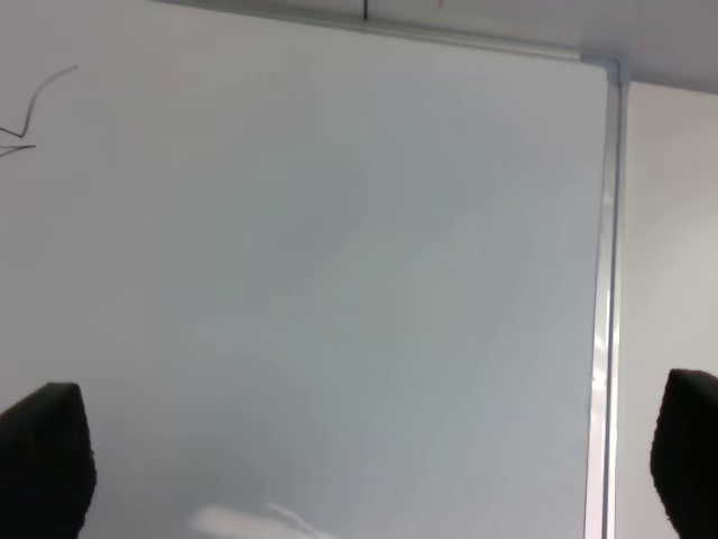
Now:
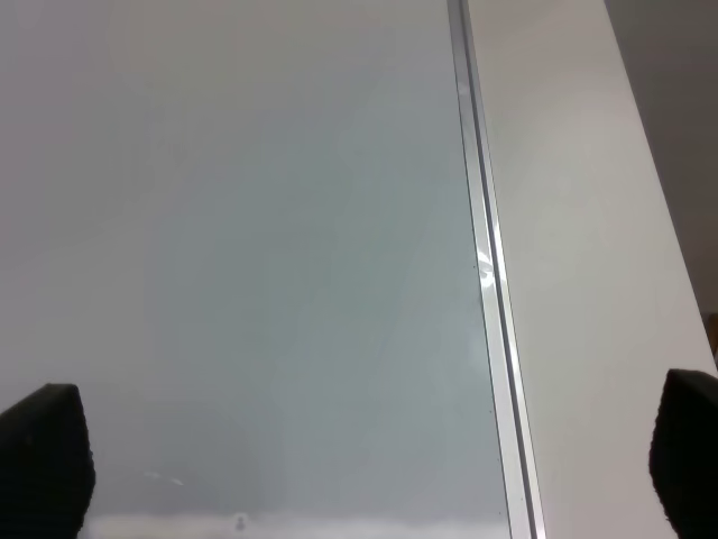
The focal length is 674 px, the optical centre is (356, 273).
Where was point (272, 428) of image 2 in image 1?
[382, 483]
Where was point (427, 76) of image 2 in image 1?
[574, 182]
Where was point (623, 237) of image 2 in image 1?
out of view
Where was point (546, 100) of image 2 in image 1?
[689, 219]
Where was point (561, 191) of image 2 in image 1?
[687, 312]
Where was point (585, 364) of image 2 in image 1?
hidden
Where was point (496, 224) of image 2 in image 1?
[616, 333]
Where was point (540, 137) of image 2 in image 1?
[675, 255]
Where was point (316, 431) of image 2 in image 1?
[420, 495]
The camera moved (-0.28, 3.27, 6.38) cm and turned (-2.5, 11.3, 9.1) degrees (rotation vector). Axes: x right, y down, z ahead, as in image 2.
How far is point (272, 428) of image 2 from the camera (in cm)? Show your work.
In image 1: (382, 483)
Lens distortion: small
Without the rotation = (382, 483) rotated by (2.5, -11.3, -9.1) degrees = (280, 456)
Parallax in y = 456 - 428 = 28 px
Pixels from centre = 456 - 273 = 183 px
Depth = (focal length × move down - pixels from centre × move ahead) / parallax = (674 × 3.27 - 183 × 6.38) / 28 = (2203.98 - 1167.54) / 28 = 1036.44 / 28 = 37.0 cm
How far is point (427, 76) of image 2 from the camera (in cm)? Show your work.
In image 1: (574, 182)
Lens distortion: small
Without the rotation = (574, 182) rotated by (2.5, -11.3, -9.1) degrees = (417, 134)
Parallax in y = 134 - 76 = 58 px
Pixels from centre = 134 - 273 = -139 px
Depth = (focal length × move down - pixels from centre × move ahead) / parallax = (674 × 3.27 - (-139) × 6.38) / 58 = (2203.98 - (-886.82)) / 58 = 3090.8 / 58 = 53.3 cm
